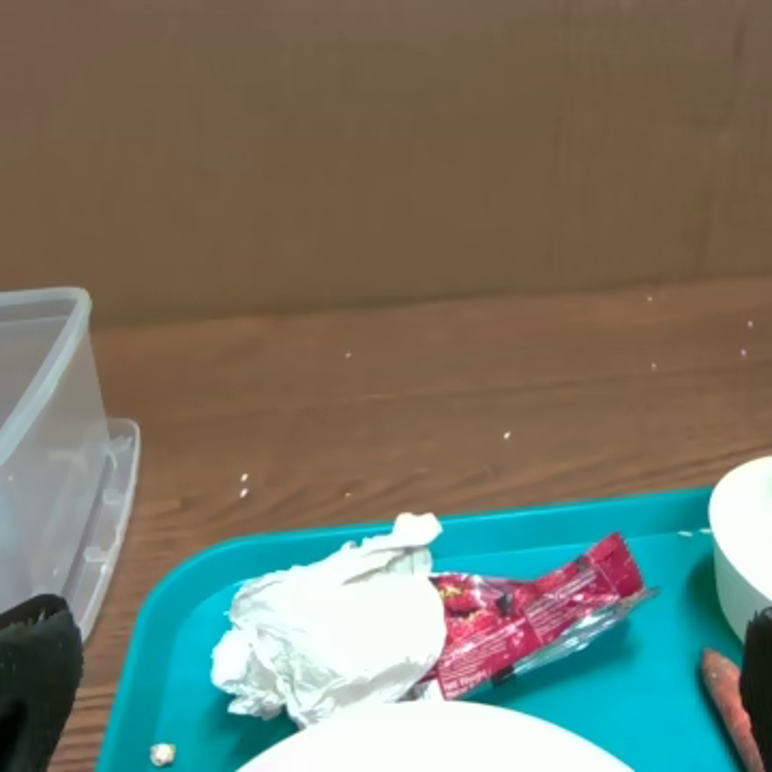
How long is the white tissue @ 333,642 in actual size? Use centimeters. Reply in plain English.
=> I make the white tissue @ 333,642 about 9.0 cm.
open gripper how much for the white tissue @ 333,642? Use centimeters. Reply in plain English.
=> I'd say 5.5 cm.
